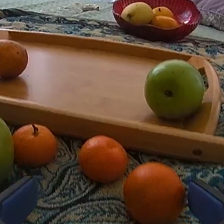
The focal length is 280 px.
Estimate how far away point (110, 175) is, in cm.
18.9
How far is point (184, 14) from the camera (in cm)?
65.7
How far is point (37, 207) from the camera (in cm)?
16.6
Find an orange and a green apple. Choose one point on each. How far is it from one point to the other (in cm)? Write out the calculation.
Orange: at (6, 59), depth ~ 29.1 cm
Green apple: at (174, 88), depth ~ 24.1 cm
Offset across the image ~ 17.7 cm
Depth offset = 29.1 - 24.1 = 5.0 cm
Total distance = sqrt(offset across the image**2 + depth offset**2) = sqrt(17.7**2 + 5.0**2) = 18.4 cm
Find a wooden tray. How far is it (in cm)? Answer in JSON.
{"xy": [79, 84], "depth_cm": 32.3}
